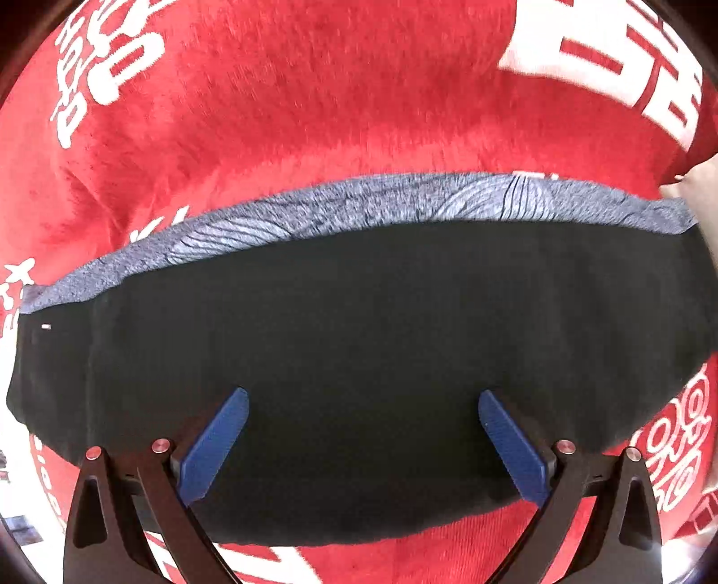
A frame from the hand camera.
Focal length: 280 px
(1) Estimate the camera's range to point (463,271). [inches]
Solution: 5.3 in.
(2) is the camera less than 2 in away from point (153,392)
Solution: Nope.
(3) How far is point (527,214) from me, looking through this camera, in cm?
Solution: 14.0 cm.
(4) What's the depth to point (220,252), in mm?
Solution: 147 mm.
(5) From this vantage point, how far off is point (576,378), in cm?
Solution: 10.8 cm.
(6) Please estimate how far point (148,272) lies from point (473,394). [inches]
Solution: 8.3 in.
